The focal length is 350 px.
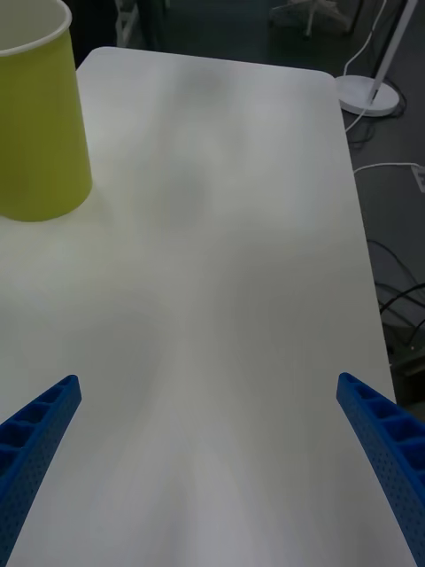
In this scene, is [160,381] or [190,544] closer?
[190,544]

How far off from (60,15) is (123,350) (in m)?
0.40

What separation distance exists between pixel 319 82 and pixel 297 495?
2.833 ft

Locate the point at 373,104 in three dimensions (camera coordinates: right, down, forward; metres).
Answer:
(1.019, -1.135, 2.170)

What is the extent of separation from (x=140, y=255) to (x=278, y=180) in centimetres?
28.3

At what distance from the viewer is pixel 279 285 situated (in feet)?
1.55

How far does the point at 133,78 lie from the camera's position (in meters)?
0.79

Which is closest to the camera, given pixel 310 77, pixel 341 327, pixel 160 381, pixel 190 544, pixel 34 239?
pixel 190 544

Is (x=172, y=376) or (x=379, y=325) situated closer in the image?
(x=172, y=376)

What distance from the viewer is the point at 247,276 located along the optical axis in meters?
0.48

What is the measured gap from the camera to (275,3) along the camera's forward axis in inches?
131.47

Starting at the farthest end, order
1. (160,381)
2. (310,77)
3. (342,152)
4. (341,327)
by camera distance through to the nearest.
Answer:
1. (310,77)
2. (342,152)
3. (341,327)
4. (160,381)

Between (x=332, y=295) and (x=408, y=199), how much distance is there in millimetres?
1579

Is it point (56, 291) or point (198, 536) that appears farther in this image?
point (56, 291)

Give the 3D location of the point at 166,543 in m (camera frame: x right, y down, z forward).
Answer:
(-0.040, 0.227, 0.303)

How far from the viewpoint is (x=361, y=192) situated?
1757 millimetres

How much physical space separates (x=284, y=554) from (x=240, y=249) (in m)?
0.35

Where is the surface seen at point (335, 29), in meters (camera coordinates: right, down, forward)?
(1.088, -2.246, 3.028)

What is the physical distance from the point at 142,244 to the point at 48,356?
0.647 ft

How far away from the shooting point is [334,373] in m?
0.40

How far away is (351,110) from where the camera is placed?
85.99 inches

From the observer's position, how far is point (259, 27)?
2.99 metres

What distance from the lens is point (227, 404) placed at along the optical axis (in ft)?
1.24
